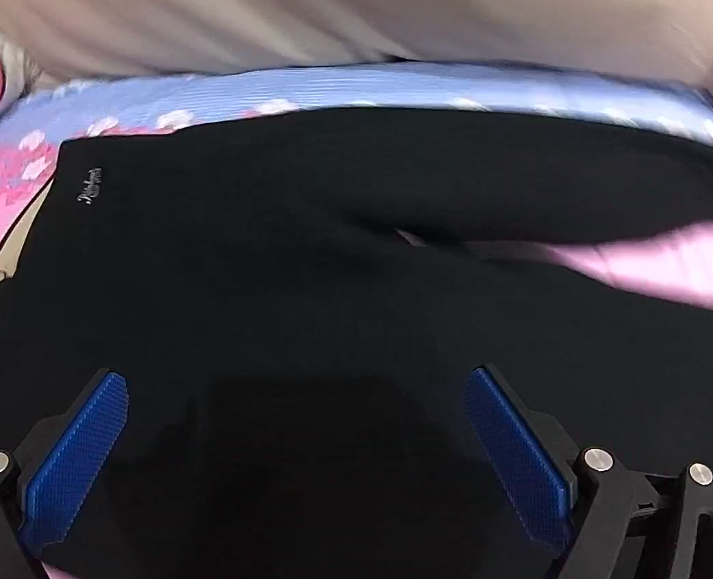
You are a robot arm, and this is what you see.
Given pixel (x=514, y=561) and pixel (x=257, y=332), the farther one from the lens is pixel (x=257, y=332).
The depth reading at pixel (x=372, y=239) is 0.251 meters.
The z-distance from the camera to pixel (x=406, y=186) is 0.247 meters.
